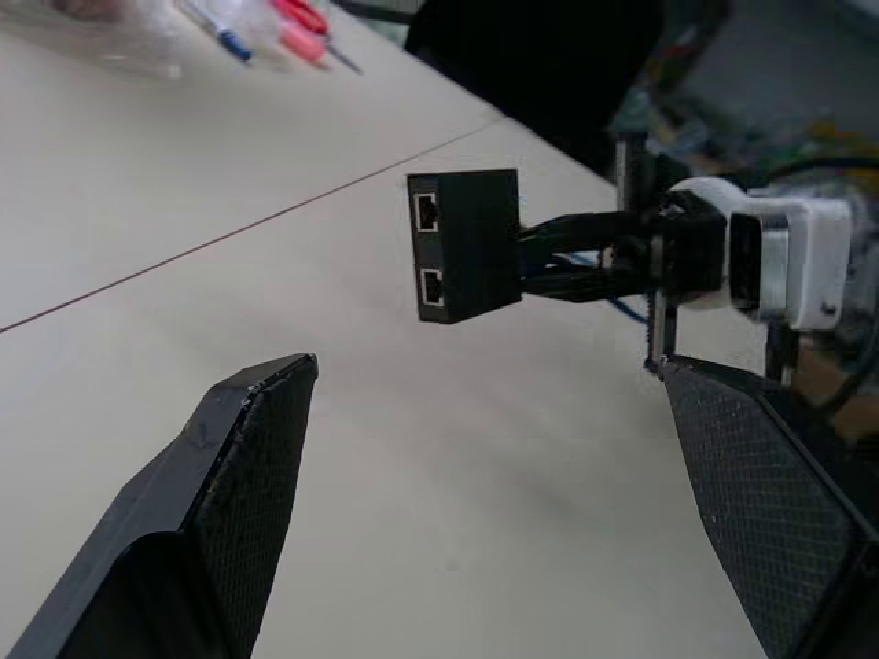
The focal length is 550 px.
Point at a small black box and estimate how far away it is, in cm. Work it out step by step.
Position in the image: (462, 212)
Endpoints: (462, 173), (469, 317)
Size in pixels = √((469 - 462)² + (317 - 173)²) = 144 px
Physical size ≈ 4.8 cm
Depth = focal length · physical size / size in pixels = 550 · 4.8 / 144 = 18.3 cm
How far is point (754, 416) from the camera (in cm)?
7.2
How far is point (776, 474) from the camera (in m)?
0.07
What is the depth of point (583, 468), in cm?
28.2
